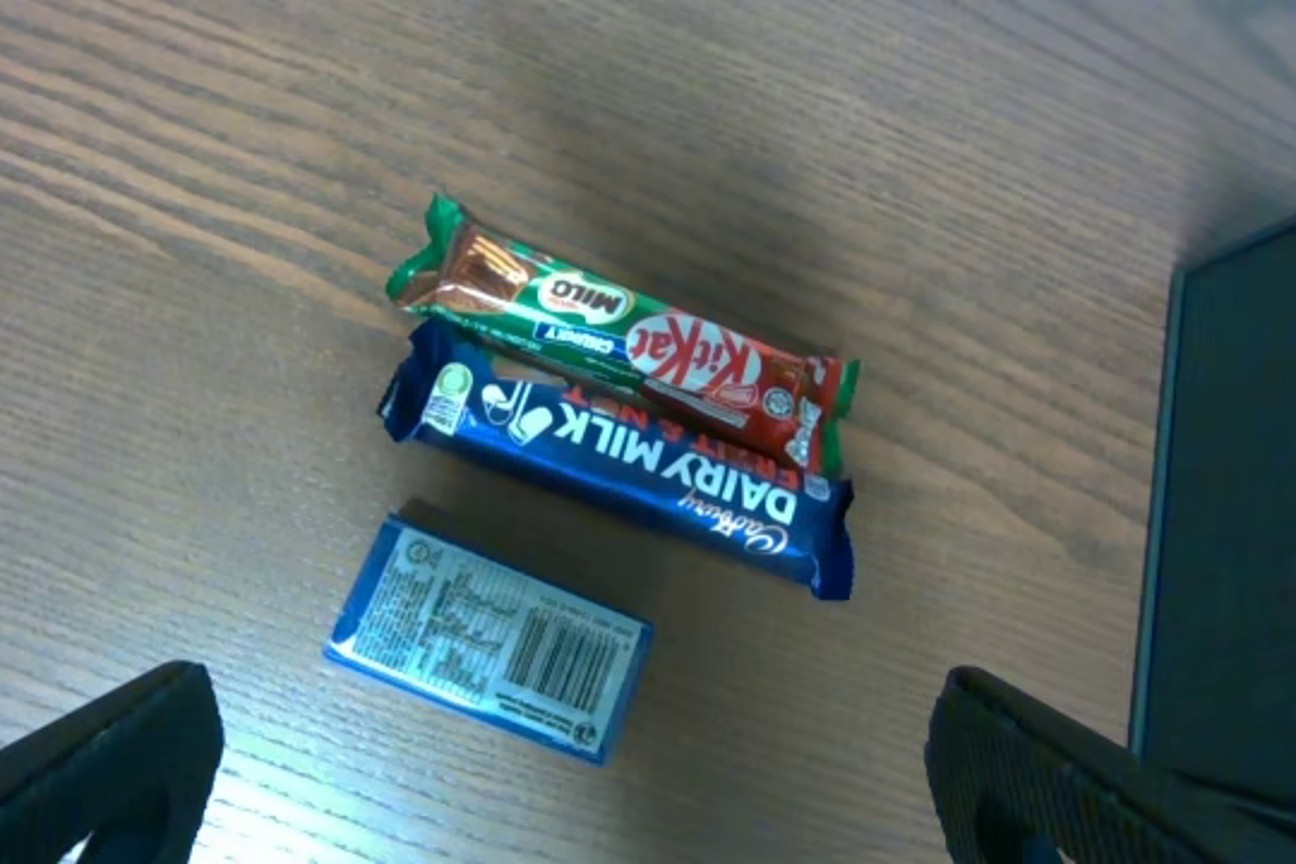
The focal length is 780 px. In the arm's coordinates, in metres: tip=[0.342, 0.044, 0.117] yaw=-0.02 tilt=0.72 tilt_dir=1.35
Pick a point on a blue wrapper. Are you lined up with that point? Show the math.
Blue wrapper: at (548, 430)
Spot straight below the gripper: (489, 669)
Gap right in the image ≈ 0.014 m
Gap up in the image ≈ 0.064 m
Image right, in the arm's axes = (cos(yaw), sin(yaw)) = (cos(-0.02), sin(-0.02)) = (1.000, -0.020)
Image up, in the arm's axes = (-sin(yaw), cos(yaw)) = (0.020, 1.000)
Move = gap right × image right + gap up × image up = 0.014 × (1.000, -0.020) + 0.064 × (0.020, 1.000) = (0.015, 0.064) m
Target = tip + move = (0.342, 0.044) + (0.015, 0.064) = (0.357, 0.108) m
Distance to move = √(0.015² + 0.064²) = 0.066 m
Lined up (within 0.02 m)? 0.066 ≥ 0.02, so no
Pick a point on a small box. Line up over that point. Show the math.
Small box: at (457, 627)
Spot straight below the gripper: (489, 669)
Gap right in the image ≈ -0.009 m
Gap up in the image ≈ 0.011 m
Image right, in the arm's axes = (cos(yaw), sin(yaw)) = (cos(-0.02), sin(-0.02)) = (1.000, -0.020)
Image up, in the arm's axes = (-sin(yaw), cos(yaw)) = (0.020, 1.000)
Move = gap right × image right + gap up × image up = -0.009 × (1.000, -0.020) + 0.011 × (0.020, 1.000) = (-0.009, 0.011) m
Target = tip + move = (0.342, 0.044) + (-0.009, 0.011) = (0.333, 0.055) m
Distance to move = √((-0.009)² + 0.011²) = 0.014 m
Lined up before moving (within 0.02 m)? 0.014 < 0.02, so yes
